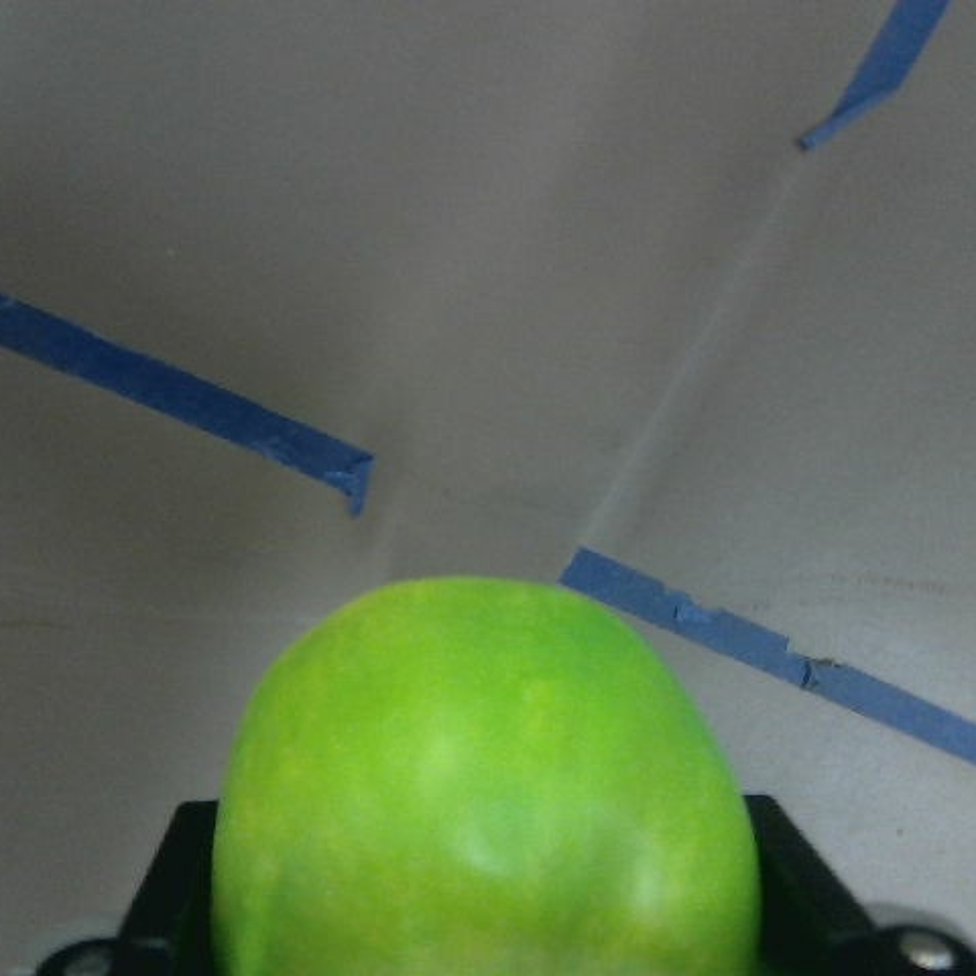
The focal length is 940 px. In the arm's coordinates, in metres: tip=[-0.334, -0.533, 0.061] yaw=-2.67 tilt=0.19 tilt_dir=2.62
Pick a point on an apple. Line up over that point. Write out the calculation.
Apple: at (476, 783)
Spot straight below the gripper: (424, 668)
Offset right in the image: about -0.004 m
Offset up in the image: about 0.026 m (measured parallel to the ground, though from here the point appears below the landing spot)
Image right, in the arm's axes = (cos(yaw), sin(yaw)) = (cos(-2.67), sin(-2.67)) = (-0.891, -0.454)
Image up, in the arm's axes = (-sin(yaw), cos(yaw)) = (0.454, -0.891)
Move = offset right * image right + offset up * image up = -0.004 * (-0.891, -0.454) + 0.026 * (0.454, -0.891) = (0.015, -0.021) m
Target = tip + move = (-0.334, -0.533) + (0.015, -0.021) = (-0.319, -0.554) m
Length of the move = sqrt(0.015^2 + (-0.021)^2) = 0.026 m
Lined up before moving (within 0.02 m)? 0.026 >= 0.02, so no
